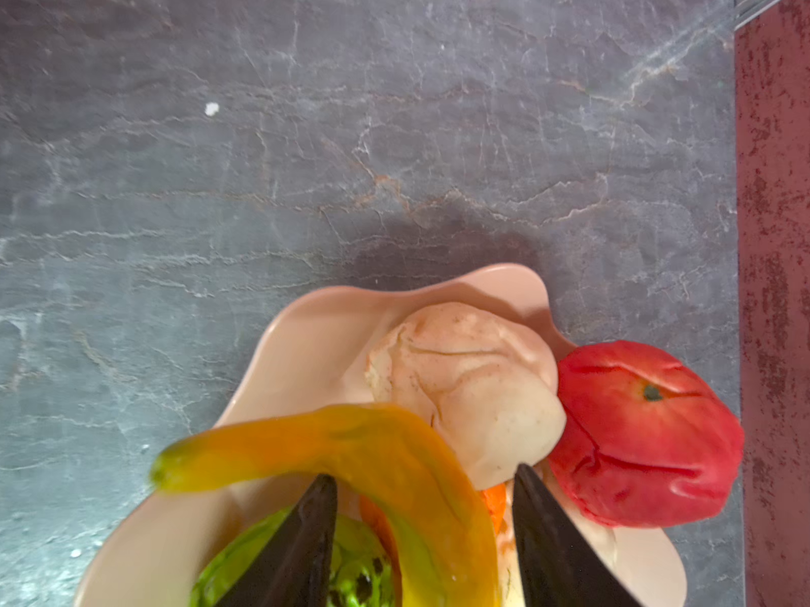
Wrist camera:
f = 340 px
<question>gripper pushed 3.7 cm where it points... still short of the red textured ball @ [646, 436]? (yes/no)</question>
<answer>No</answer>
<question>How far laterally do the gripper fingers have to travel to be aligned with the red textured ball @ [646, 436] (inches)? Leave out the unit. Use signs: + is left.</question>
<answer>-3.2</answer>
